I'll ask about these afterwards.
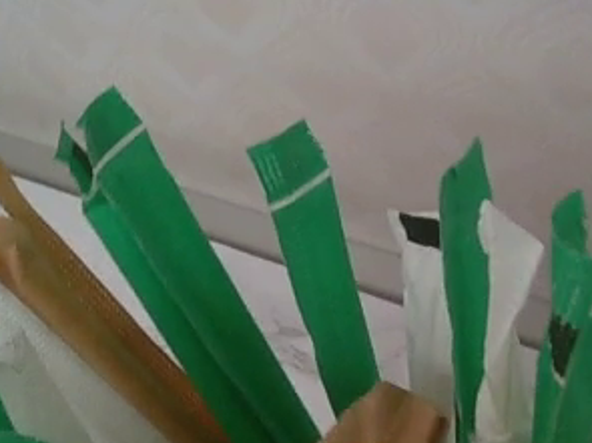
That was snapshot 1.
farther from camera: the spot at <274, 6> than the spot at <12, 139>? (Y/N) N.
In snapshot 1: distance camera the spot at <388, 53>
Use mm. 271
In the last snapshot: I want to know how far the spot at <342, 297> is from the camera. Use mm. 114
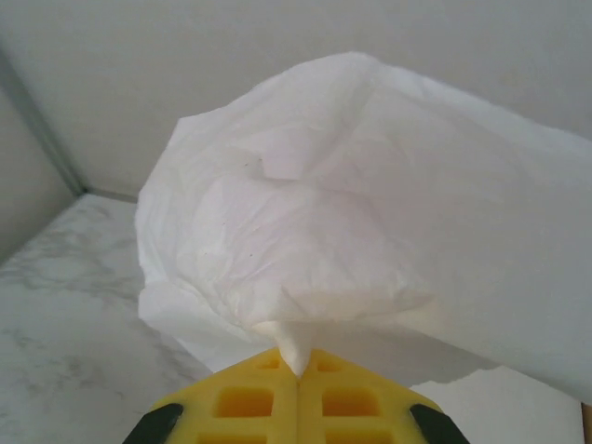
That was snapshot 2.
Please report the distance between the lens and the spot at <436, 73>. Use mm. 427
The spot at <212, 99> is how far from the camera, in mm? 568
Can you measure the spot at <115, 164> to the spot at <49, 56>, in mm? 227
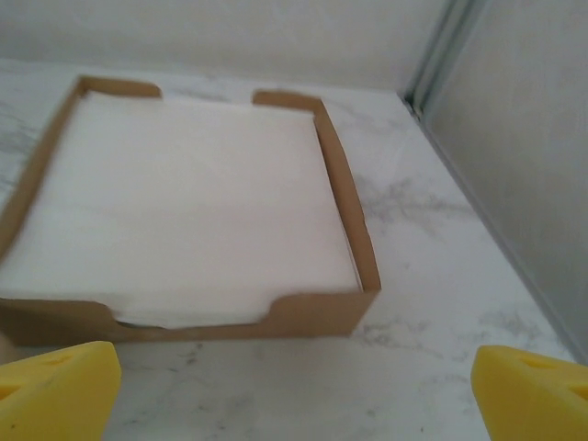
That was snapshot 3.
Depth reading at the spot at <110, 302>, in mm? 187
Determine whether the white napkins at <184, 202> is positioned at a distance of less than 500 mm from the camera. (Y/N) Y.
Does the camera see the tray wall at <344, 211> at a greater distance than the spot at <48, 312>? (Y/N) Y.
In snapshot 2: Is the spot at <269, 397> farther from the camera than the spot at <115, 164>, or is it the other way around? spot at <115, 164>
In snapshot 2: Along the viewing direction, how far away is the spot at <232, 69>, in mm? 519
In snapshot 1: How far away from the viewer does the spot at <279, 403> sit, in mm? 119
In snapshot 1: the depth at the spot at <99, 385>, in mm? 116
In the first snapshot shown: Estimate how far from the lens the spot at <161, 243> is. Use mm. 112
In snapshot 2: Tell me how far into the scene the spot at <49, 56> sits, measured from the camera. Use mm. 643
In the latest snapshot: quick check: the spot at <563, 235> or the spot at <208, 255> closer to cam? spot at <208, 255>
